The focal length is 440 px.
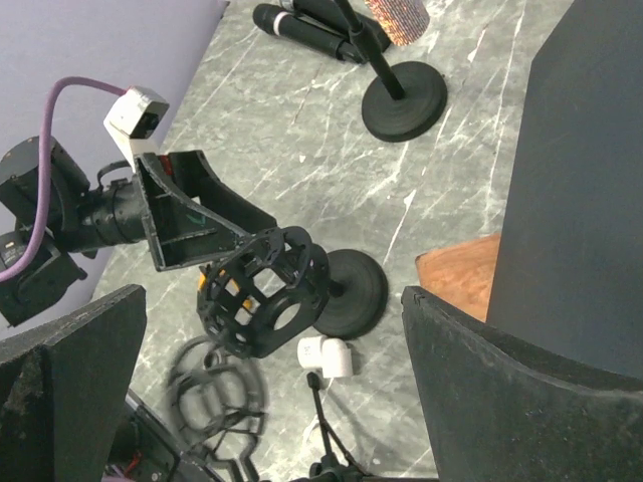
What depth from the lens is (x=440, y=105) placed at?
1.768 ft

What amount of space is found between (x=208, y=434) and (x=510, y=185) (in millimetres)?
483

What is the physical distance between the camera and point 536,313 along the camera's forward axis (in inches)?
12.68

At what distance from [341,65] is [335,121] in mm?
91

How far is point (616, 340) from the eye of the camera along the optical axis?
0.731 feet

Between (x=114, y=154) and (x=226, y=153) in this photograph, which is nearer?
(x=226, y=153)

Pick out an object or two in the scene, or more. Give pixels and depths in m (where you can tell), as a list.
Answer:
- white fitting (328, 356): 0.493 m
- shock mount (260, 291)

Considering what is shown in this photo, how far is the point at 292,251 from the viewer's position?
326 mm

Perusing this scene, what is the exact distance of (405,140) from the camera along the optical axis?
557mm

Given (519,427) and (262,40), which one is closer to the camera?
(519,427)

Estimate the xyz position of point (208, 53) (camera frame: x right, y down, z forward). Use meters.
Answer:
(-0.215, -0.356, 0.810)

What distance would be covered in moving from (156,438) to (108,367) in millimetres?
577

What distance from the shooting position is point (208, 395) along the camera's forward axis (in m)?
0.595

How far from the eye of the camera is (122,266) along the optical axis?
76.3 centimetres

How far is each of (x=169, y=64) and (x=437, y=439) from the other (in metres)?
0.860

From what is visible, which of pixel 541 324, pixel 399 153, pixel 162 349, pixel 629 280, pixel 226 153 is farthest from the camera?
pixel 226 153

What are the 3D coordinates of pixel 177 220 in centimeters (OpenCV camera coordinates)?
(-12.3, -1.7, 36.2)

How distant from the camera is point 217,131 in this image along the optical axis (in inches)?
29.01
